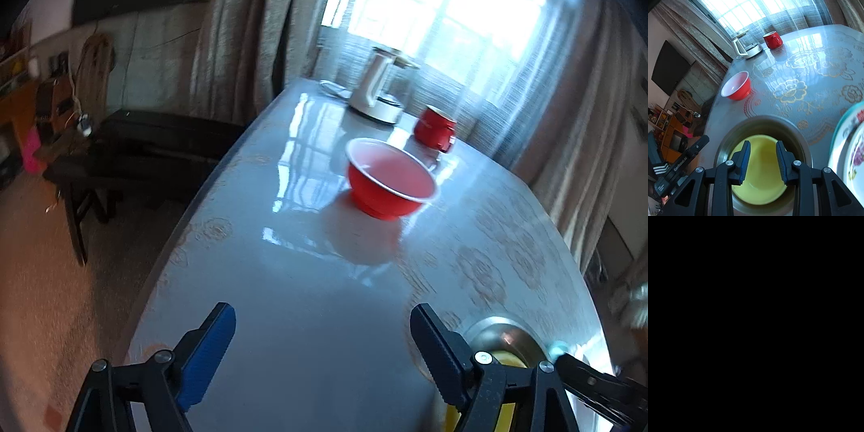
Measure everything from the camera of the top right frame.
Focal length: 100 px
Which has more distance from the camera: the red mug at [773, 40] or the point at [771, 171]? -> Of the point at [771, 171] and the red mug at [773, 40], the one with the larger depth is the red mug at [773, 40].
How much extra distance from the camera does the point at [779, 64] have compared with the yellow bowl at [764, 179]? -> Behind the yellow bowl at [764, 179], at a greater camera distance, sits the point at [779, 64], by 20.1 centimetres.
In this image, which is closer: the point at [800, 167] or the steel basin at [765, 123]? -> Of the point at [800, 167] and the steel basin at [765, 123], the one in front from the camera's view is the point at [800, 167].
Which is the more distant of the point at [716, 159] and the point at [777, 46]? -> Of the point at [716, 159] and the point at [777, 46], the one farther from the camera is the point at [777, 46].
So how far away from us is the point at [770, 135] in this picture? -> Looking through the camera, the point at [770, 135] is about 16.4 centimetres away.
